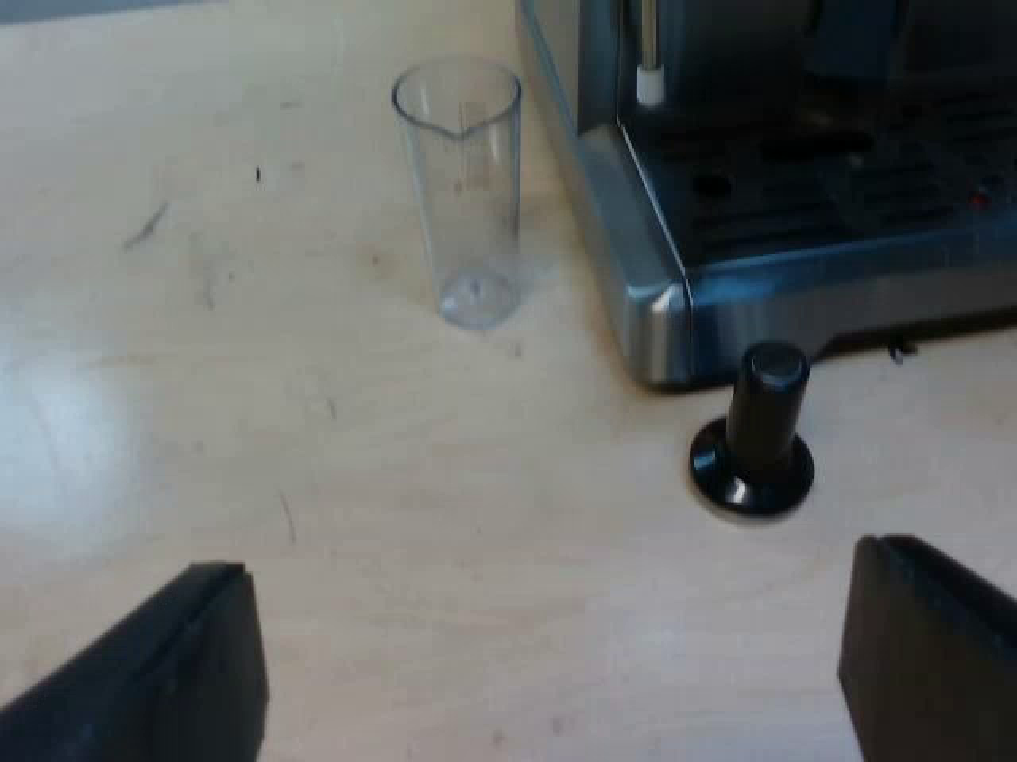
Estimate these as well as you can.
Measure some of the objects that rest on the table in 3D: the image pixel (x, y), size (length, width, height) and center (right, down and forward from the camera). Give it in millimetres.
1. black coffee tamper: [750, 464]; [47, 34, 67]; [95, 21, 364] mm

